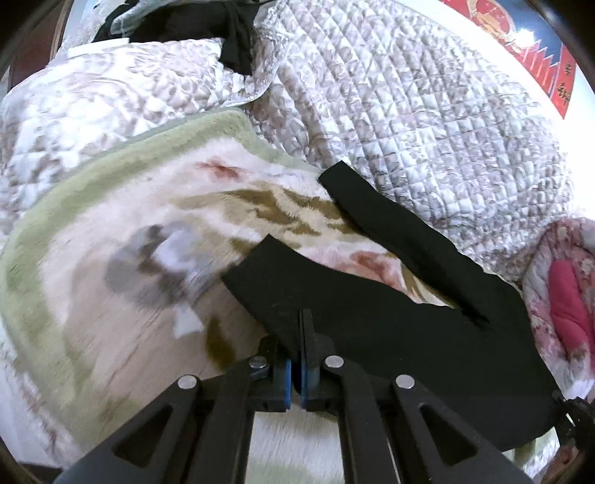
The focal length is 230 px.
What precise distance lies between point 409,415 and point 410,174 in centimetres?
44.4

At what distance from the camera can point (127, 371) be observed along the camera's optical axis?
0.317 feet

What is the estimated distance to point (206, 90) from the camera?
0.861 ft

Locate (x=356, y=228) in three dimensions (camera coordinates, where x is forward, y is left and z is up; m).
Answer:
(0.327, -0.093, 0.041)

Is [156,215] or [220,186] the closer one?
[156,215]

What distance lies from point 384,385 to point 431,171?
453mm

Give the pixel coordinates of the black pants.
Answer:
(391,319)

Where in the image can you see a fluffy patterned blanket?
(111, 260)

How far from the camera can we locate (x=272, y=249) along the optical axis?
0.200 meters

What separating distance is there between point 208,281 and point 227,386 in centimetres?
10.6

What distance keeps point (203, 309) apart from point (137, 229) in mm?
101

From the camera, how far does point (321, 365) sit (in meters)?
0.078

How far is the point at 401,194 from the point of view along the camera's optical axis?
0.414 metres

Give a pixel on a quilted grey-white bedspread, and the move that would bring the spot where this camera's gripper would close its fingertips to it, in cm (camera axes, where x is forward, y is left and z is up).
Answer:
(409,111), offset (21.2, -22.8, 32.0)

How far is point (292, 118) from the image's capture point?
37.9 centimetres

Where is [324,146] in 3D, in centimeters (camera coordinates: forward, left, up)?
(39.6, -5.9, 20.7)

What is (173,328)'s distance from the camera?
0.418 ft

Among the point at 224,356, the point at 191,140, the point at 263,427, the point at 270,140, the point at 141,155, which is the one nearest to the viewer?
the point at 263,427

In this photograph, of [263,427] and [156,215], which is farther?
[156,215]

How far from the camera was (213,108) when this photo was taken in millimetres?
295
